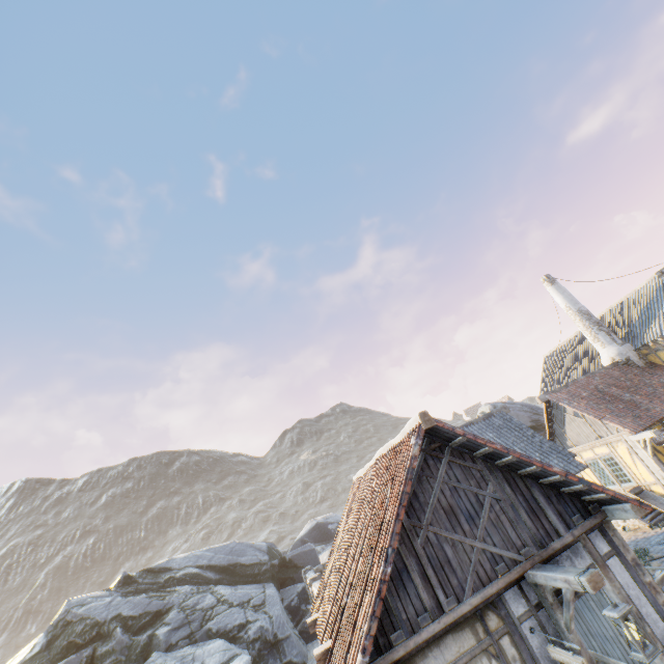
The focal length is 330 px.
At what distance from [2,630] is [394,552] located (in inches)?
3480

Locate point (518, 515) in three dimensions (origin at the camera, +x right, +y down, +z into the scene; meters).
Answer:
(3.55, 3.49, 6.32)

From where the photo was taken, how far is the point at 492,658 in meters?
5.38

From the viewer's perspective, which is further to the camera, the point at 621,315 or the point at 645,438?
the point at 621,315

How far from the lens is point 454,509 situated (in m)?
6.25

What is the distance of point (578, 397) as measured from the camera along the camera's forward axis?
16250 mm

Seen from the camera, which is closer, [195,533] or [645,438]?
[645,438]

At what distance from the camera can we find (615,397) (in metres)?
15.9

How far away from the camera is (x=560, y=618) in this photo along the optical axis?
5.50 meters

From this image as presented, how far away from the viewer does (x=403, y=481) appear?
5.84 metres

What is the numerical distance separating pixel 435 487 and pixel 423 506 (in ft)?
1.42

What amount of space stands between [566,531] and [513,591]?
59.5 inches

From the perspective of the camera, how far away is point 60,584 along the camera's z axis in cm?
6281

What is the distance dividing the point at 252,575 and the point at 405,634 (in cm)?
2042

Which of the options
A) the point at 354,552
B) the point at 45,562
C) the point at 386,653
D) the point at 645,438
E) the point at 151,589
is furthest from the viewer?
the point at 45,562

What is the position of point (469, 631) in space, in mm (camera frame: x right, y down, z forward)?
(2290, 4987, 5531)

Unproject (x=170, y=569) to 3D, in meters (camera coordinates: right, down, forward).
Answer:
(-10.11, 14.85, 20.80)

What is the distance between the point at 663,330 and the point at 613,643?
15827 mm

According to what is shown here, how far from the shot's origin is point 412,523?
6.02 m

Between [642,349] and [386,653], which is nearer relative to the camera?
[386,653]

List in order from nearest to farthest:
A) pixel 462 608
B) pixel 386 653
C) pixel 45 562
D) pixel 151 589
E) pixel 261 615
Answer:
pixel 386 653, pixel 462 608, pixel 261 615, pixel 151 589, pixel 45 562

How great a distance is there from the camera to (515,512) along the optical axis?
634 cm

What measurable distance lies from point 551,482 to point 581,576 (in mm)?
2030
